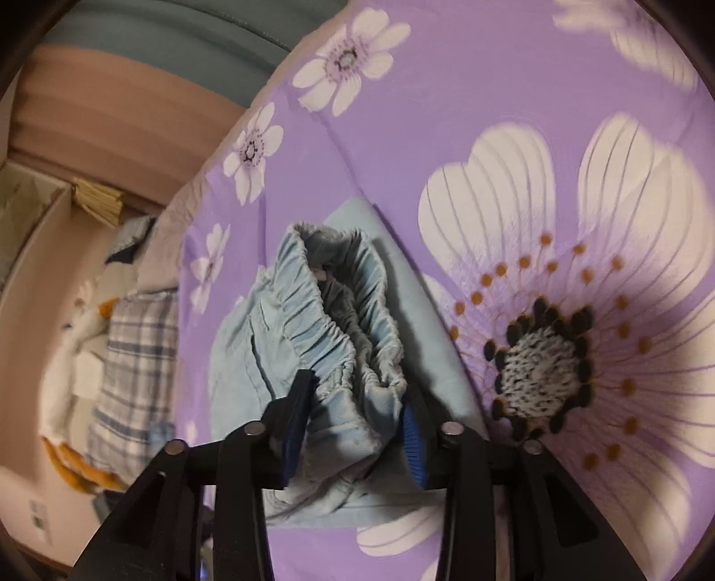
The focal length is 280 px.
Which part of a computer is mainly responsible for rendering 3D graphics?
The graphics card (GPU)

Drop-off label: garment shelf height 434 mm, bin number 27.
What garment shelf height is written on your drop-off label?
434 mm

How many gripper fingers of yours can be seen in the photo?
Two of your gripper fingers can be seen.

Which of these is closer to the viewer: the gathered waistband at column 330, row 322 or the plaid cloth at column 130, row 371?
the gathered waistband

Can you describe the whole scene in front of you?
My black two-fingered gripper is at a bundled light-blue garment lying on a purple surface printed with large white flowers. In the tilted background on the left there are a plaid cloth, a white plush-looking thing with orange legs, and pinkish-brown and grey-green fabric or panels.

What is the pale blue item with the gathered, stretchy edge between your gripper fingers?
A folded garment, likely pants

